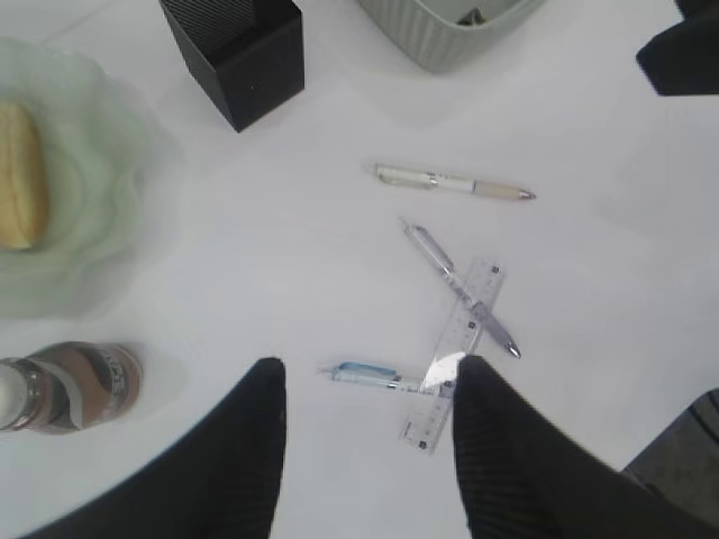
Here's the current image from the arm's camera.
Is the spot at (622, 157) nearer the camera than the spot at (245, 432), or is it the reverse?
the spot at (245, 432)
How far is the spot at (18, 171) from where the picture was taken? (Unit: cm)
39.4 cm
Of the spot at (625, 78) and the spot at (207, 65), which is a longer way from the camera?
the spot at (625, 78)
